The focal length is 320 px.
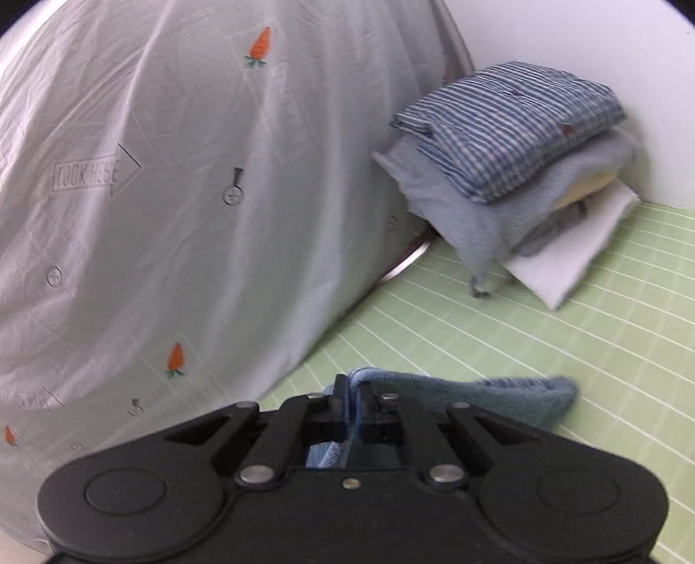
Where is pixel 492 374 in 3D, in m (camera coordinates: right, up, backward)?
(0.156, -0.084, -0.337)

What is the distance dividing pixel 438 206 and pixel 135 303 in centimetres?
44.0

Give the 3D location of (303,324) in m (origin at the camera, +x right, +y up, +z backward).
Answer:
(-0.084, -0.039, -0.525)

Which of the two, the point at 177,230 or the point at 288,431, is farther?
the point at 177,230

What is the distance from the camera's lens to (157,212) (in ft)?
1.173

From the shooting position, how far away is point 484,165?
0.291 m

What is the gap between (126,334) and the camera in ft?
1.292

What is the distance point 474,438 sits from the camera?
0.068 meters

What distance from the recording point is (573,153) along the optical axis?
281 millimetres

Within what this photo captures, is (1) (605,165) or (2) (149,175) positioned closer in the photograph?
(1) (605,165)

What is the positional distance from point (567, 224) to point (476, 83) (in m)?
0.220

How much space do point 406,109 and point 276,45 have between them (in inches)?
8.40

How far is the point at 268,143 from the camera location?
0.393m

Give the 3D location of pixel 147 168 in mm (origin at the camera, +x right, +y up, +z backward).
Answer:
(-265, 169, -325)

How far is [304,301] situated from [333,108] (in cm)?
30.3

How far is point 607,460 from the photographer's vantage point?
0.156 feet

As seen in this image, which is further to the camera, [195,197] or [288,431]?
[195,197]

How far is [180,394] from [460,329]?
46.2cm

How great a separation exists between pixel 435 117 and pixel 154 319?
475 mm

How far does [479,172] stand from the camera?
0.295 meters

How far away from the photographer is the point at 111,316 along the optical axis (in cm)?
37.2
